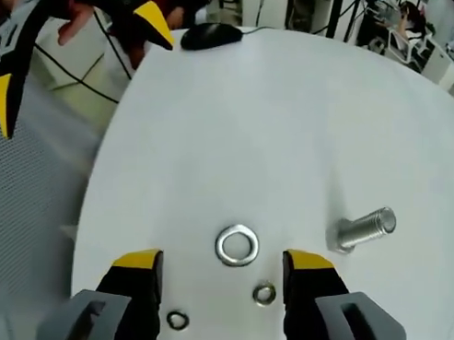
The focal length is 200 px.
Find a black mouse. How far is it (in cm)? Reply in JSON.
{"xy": [203, 36], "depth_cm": 26.3}
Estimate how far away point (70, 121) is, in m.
0.180
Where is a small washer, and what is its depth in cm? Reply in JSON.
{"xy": [240, 229], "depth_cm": 15.1}
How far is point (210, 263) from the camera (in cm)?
14.2
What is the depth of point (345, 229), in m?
0.124
